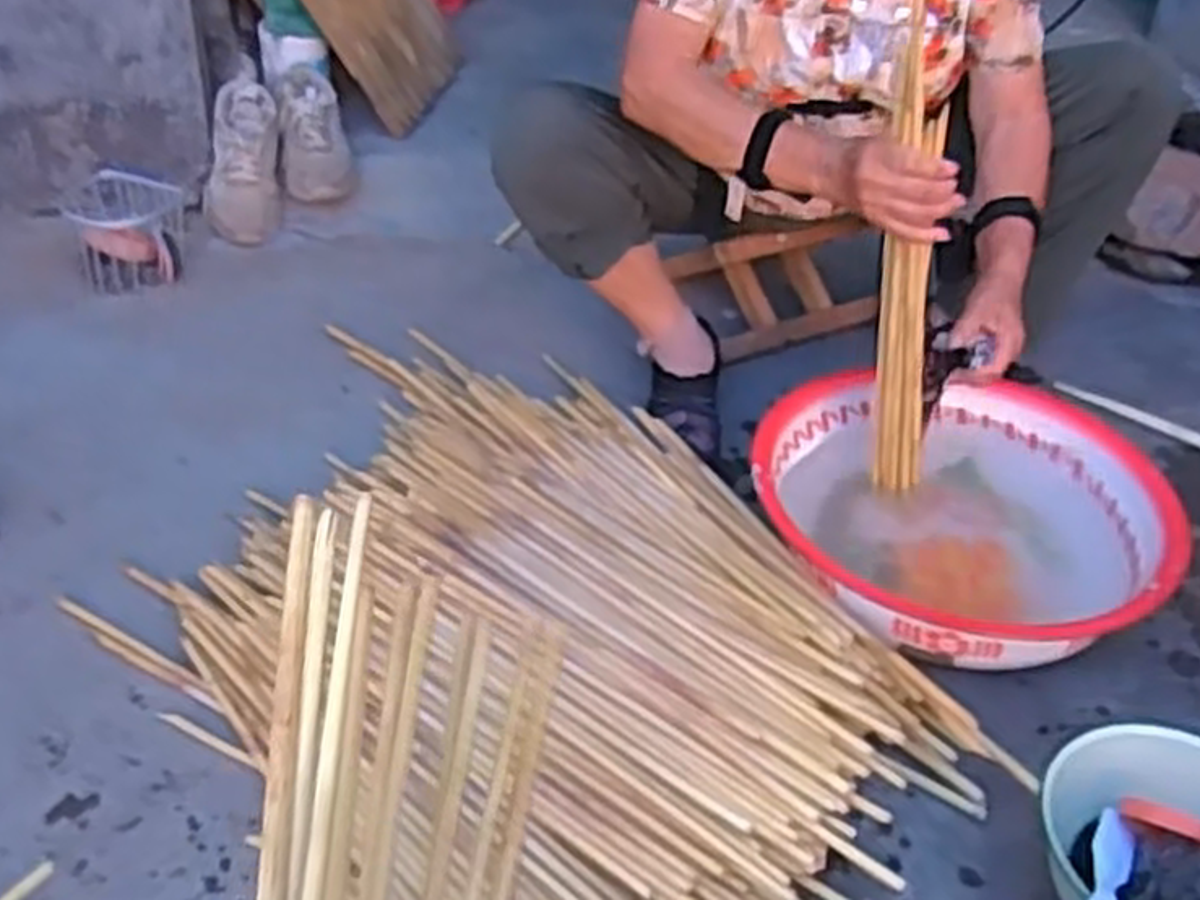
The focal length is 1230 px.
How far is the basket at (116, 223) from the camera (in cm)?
161.8
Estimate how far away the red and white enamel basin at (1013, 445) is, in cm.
118.8
